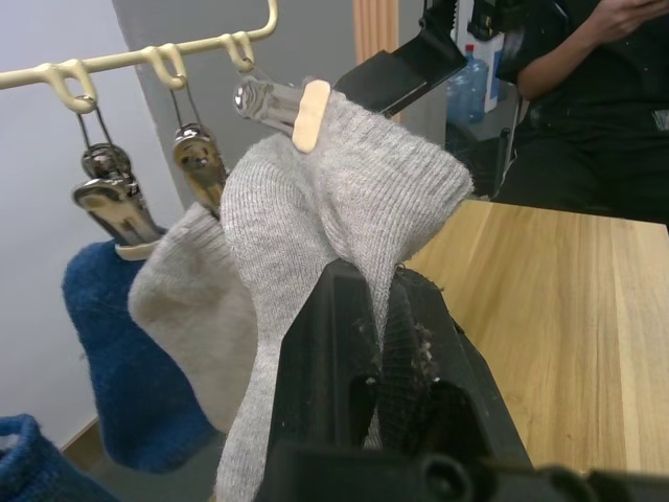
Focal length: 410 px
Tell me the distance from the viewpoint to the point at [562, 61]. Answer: 89.2 cm
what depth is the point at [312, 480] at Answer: 4.4 cm
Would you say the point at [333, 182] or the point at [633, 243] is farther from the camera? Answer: The point at [633, 243]
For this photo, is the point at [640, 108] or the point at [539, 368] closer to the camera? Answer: The point at [539, 368]
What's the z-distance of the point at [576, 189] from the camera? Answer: 90.9 cm
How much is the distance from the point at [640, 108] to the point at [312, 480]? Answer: 110.2 cm
